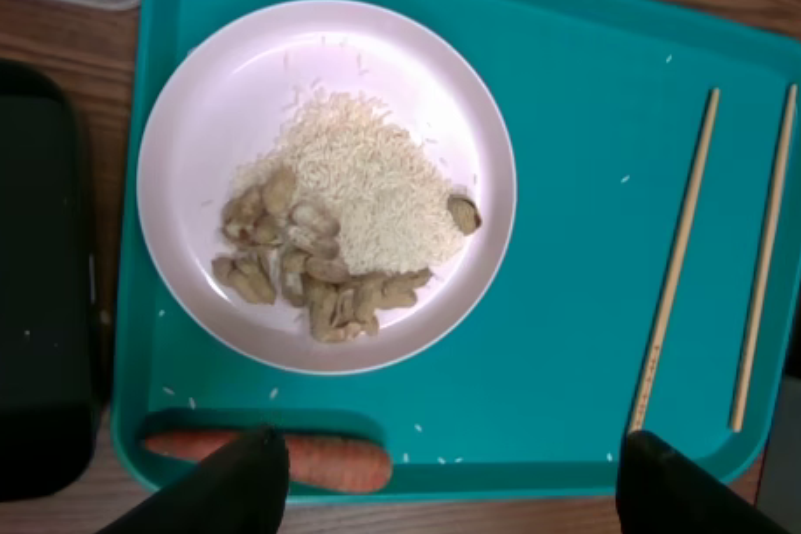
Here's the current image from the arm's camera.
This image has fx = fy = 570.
The sideways and vertical offset from the gripper's axis to the white plate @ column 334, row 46 is 60 mm left and 40 mm up.
The sideways and vertical offset from the gripper's axis to the carrot @ column 338, row 463 is 61 mm left and 162 mm down.
Relative to the jaws, the side-to-side position of the tray @ column 497, row 414 is 27 mm right.
The axial distance from the jaws to the tray @ column 497, row 414 is 199 mm.
